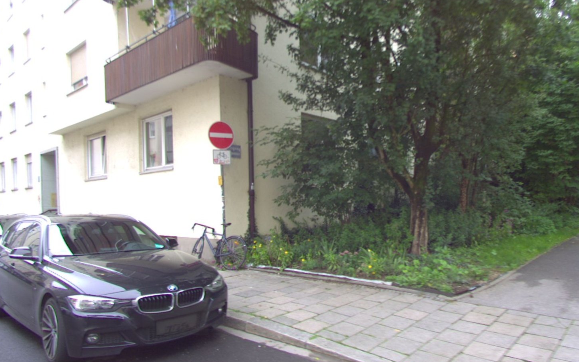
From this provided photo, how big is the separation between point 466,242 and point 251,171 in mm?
5093

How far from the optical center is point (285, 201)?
10.2 metres

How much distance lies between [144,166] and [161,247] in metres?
6.91

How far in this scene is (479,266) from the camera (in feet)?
21.2

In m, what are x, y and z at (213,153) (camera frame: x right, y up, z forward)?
(-1.71, 0.60, 9.23)

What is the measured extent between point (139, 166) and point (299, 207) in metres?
4.83

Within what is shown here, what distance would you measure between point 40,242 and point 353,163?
6.13 m

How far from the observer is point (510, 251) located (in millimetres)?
8421

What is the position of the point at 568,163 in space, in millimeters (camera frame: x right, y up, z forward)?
(8514, 529, 11667)

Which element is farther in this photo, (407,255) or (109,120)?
(109,120)

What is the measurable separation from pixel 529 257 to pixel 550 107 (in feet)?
21.3

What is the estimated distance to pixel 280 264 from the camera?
8108mm

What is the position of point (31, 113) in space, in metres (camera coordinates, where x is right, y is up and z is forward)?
(-12.00, 3.03, 19.71)

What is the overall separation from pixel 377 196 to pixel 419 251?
1393 millimetres

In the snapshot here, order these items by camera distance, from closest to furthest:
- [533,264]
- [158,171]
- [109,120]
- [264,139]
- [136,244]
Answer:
[136,244]
[533,264]
[264,139]
[158,171]
[109,120]

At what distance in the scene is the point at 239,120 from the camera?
9401 millimetres

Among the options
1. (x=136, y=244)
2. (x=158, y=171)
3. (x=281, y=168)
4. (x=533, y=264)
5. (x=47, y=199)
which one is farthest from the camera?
(x=47, y=199)

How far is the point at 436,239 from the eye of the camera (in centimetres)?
788

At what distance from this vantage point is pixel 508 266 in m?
7.08

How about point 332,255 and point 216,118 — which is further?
point 216,118

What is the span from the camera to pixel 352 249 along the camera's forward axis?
315 inches

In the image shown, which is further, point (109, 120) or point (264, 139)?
point (109, 120)

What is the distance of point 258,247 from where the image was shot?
28.5 feet
